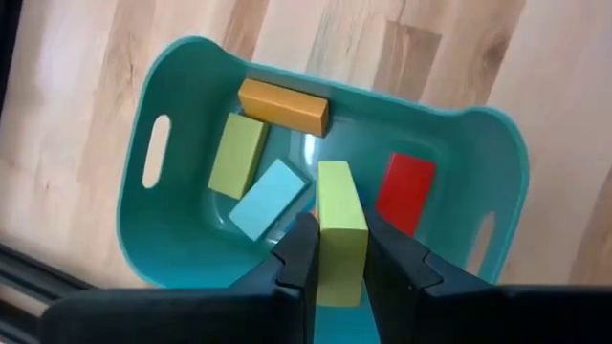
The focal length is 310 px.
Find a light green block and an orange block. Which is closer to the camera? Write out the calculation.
Light green block: at (245, 130), depth ≈ 23.0 cm
Orange block: at (292, 109), depth ≈ 20.7 cm
Compare the depths: 20.7 < 23.0
Closer: orange block
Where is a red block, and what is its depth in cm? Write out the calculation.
Pixel: (411, 171)
Edges: (382, 185), (425, 200)
Size in the image = √((425 − 382)² + (200 − 185)²) = 46 px
True size ≈ 3.1 cm
Distance = focal length × true size ÷ size in the image = 310 × 3.1 ÷ 46 = 20.9 cm
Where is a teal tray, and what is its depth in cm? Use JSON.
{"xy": [187, 249], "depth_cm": 22.0}
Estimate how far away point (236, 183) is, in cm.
23.5
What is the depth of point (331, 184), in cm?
12.1
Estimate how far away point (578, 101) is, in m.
0.204
